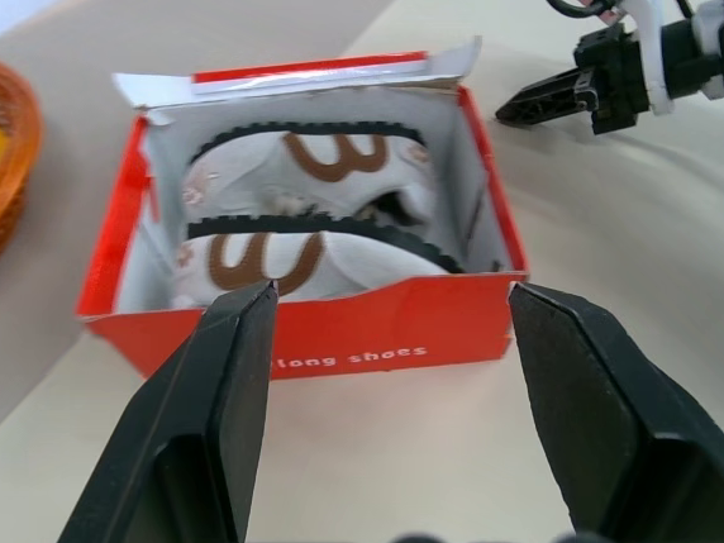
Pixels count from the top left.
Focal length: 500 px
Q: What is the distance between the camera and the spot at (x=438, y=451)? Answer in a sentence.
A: The depth at the spot at (x=438, y=451) is 10 inches.
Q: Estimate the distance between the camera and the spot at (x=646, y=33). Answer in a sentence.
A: The distance from the camera to the spot at (x=646, y=33) is 12 inches.
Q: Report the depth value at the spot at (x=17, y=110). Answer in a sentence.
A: The spot at (x=17, y=110) sits 13 inches from the camera.
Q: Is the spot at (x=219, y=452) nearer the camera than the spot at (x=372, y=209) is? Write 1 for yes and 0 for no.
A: 1
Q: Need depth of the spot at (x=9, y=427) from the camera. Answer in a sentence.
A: By my estimate, the spot at (x=9, y=427) is 10 inches from the camera.
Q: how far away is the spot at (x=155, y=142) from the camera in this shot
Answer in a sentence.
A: The spot at (x=155, y=142) is at a depth of 11 inches.
